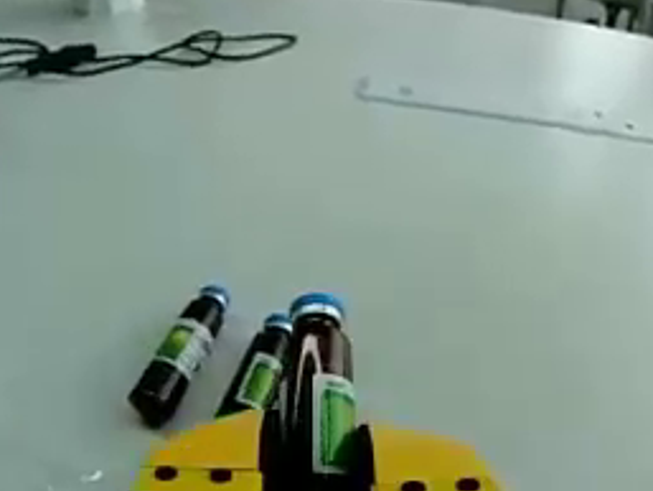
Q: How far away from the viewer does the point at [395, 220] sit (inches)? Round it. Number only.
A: 13
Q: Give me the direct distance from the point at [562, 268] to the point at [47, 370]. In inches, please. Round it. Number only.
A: 11
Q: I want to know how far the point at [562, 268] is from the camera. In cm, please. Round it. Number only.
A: 28
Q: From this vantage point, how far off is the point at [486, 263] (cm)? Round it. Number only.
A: 29
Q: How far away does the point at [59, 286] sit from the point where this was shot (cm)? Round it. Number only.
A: 25
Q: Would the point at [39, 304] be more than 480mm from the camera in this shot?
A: Nope.
